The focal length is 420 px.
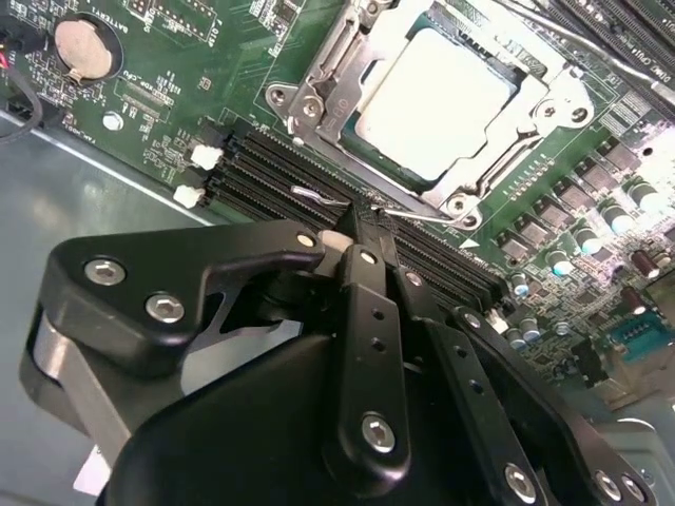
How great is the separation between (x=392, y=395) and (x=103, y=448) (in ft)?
0.154

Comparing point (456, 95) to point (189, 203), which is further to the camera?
point (189, 203)

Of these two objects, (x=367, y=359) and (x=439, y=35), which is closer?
(x=367, y=359)

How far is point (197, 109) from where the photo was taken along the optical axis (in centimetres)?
16.2

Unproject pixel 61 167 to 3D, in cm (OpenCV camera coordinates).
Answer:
(-10.8, -3.3, 16.4)

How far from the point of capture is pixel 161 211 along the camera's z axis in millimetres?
177

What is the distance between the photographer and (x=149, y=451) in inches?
2.08

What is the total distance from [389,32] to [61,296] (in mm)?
119

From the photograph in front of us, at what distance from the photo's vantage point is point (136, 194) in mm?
175

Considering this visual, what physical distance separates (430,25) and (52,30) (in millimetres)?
134

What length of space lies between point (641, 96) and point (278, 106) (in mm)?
128

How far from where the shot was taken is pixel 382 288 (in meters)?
0.109

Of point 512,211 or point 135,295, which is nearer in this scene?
point 135,295

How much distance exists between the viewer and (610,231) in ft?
0.577

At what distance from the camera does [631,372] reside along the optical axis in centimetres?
20.3

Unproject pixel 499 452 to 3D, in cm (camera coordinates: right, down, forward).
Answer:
(2.7, 3.3, 6.8)

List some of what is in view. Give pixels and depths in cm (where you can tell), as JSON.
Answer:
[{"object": "thin wire lever", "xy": [317, 196]}, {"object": "round coin battery", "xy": [83, 47], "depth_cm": 14.6}, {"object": "green motherboard", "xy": [170, 95], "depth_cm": 15.9}, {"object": "cpu cover", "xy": [317, 79], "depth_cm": 14.5}]

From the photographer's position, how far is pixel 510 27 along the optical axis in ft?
0.436
